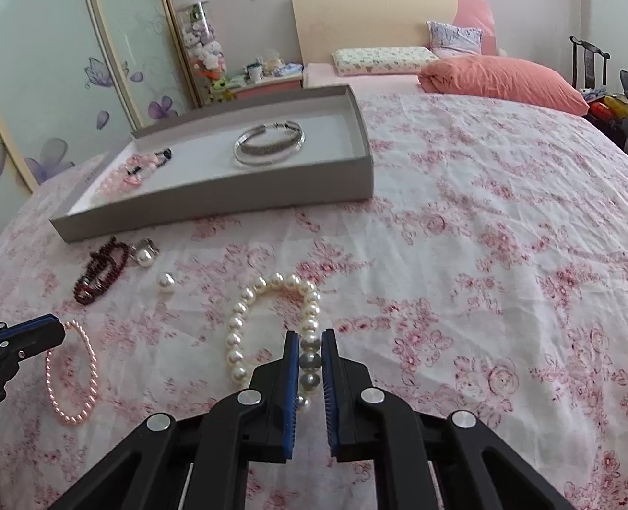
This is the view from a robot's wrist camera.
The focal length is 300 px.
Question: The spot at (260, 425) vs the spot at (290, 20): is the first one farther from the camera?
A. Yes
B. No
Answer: B

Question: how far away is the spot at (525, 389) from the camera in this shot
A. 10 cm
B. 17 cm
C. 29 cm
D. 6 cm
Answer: A

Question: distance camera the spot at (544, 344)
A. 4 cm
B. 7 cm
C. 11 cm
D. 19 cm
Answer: C

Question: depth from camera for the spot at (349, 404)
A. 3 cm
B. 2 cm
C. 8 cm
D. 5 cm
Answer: C

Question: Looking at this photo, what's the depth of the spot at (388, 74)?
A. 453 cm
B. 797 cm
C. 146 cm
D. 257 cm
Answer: C

